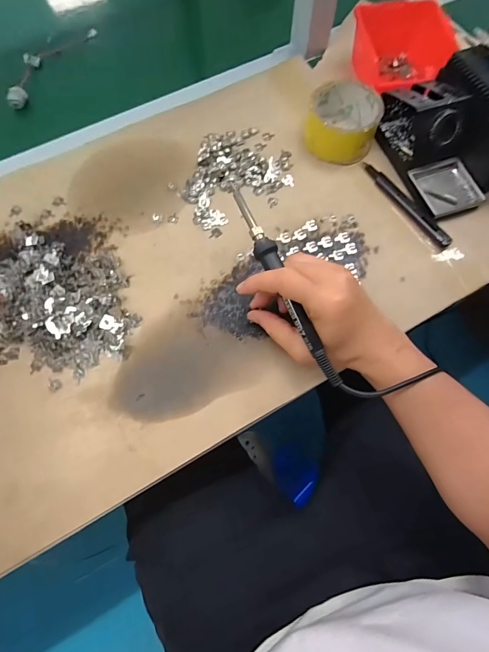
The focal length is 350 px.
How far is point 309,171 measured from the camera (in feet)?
1.442

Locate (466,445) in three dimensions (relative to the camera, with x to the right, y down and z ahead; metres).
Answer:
(0.209, 0.113, 0.334)

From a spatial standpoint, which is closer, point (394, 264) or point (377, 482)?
point (394, 264)

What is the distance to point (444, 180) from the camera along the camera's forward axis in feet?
1.426

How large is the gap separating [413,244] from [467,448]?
22.1cm

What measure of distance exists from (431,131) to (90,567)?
821 millimetres

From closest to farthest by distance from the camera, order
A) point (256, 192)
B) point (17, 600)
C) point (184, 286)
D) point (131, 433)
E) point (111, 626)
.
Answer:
point (131, 433) < point (184, 286) < point (256, 192) < point (17, 600) < point (111, 626)

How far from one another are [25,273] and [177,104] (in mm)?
298

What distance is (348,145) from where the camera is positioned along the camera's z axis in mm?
421

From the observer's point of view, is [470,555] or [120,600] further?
[120,600]

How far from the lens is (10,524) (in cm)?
31.3

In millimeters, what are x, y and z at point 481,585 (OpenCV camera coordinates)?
(272, 298, 406)

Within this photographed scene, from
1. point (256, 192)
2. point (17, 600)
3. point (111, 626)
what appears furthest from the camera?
point (111, 626)

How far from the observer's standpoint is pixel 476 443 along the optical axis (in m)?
0.335

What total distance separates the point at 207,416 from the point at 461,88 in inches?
18.05

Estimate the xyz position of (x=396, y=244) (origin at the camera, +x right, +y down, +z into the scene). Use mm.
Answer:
(173, -93, 403)

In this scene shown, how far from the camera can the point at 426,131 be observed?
15.53 inches

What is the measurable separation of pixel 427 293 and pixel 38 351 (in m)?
0.418

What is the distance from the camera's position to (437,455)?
346 mm

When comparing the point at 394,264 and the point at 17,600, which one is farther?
the point at 17,600

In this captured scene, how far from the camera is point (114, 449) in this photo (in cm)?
33.2

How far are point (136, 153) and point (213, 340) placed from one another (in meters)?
0.265

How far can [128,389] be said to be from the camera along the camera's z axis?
1.157ft
